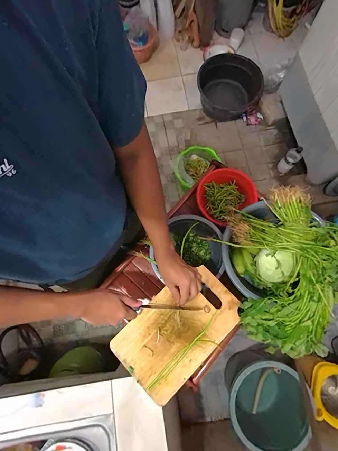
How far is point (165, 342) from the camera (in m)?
0.524
